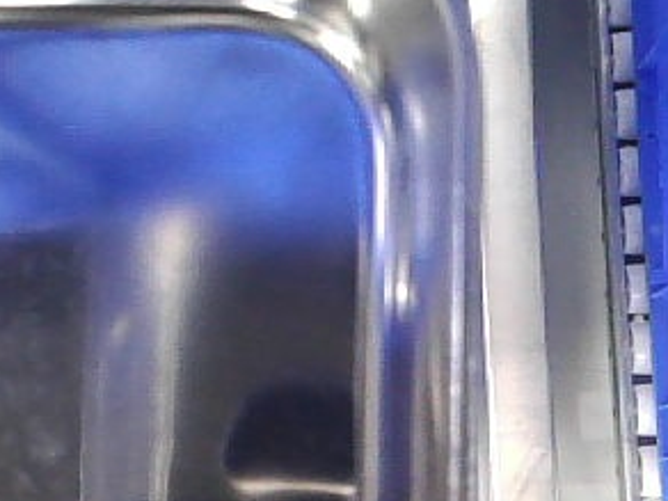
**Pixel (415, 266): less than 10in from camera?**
yes

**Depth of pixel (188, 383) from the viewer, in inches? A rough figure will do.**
around 6in

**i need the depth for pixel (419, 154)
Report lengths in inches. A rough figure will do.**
around 5in

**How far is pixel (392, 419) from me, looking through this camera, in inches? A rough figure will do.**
around 5in

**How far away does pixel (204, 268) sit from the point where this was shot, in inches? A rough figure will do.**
around 6in

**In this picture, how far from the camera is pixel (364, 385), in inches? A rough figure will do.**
around 5in

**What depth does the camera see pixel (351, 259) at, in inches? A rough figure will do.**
around 5in

